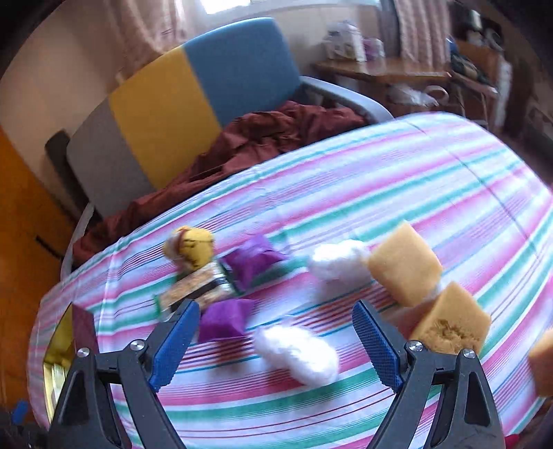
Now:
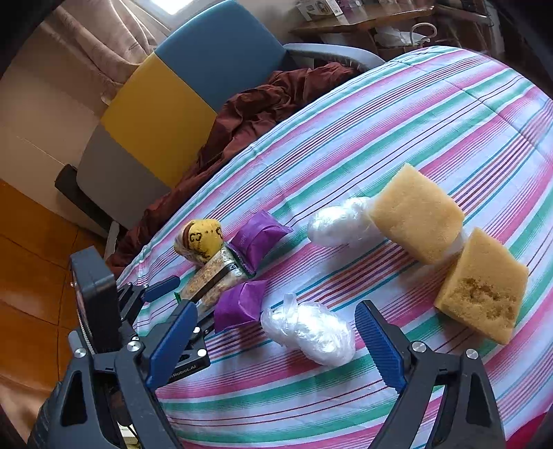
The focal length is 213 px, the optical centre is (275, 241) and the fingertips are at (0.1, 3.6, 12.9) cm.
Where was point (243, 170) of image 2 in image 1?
[243, 190]
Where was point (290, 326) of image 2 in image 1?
[283, 345]
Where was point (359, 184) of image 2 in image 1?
[355, 229]
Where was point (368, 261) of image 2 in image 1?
[354, 297]
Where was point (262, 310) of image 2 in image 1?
[248, 327]
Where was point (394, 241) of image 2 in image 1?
[382, 283]
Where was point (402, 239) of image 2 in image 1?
[391, 282]
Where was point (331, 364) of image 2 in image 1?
[315, 384]
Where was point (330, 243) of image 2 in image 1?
[327, 277]
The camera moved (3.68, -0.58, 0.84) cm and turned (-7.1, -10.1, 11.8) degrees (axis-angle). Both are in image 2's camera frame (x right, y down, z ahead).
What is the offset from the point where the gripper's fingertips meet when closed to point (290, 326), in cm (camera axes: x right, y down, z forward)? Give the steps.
Same point in image 1: (283, 345)
Lens distortion: small
Without the rotation = (283, 345) rotated by (7.1, 10.1, -11.8) degrees = (338, 309)
Shift in x = 338 - 290 = 48 px
Pixels from centre = 338 - 275 = 63 px
Depth = (focal length · move right - pixels from centre · move ahead) / shift = (213 · 3.68 - 63 · 0.84) / 48 = (783.84 - 52.92) / 48 = 730.92 / 48 = 15.2 cm
Right of the camera ≈ 1.1 cm
Down from the camera ≈ 6.4 cm
From the fingertips = (right, down, depth) - fingertips = (1.1, 6.4, 15.2) - (0.1, 3.6, 12.9) = (1.0, 2.8, 2.3) cm
Is that point where the fingertips would close? no
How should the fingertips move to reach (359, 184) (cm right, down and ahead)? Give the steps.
Same point in image 1: (355, 229)
Lens distortion: too large to triangulate
Estimated depth ≈ 20.2 cm
Right of the camera ≈ 8.7 cm
Down from the camera ≈ -5.9 cm
From the fingertips = (right, down, depth) - fingertips = (8.7, -5.9, 20.2) - (0.1, 3.6, 12.9) = (8.6, -9.5, 7.3) cm
Is that point where the fingertips would close? no
